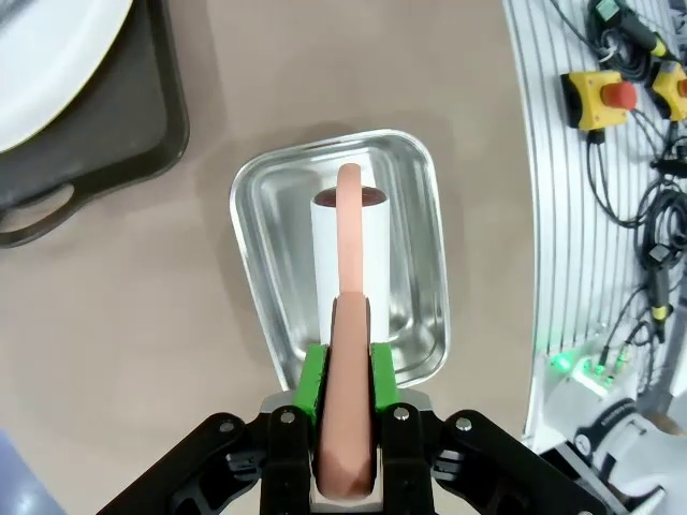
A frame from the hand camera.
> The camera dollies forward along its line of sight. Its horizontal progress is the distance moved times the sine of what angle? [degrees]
20
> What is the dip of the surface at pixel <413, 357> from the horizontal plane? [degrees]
83
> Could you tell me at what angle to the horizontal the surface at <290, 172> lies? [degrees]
6
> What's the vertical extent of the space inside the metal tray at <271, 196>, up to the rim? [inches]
2.2
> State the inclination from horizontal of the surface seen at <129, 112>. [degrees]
3
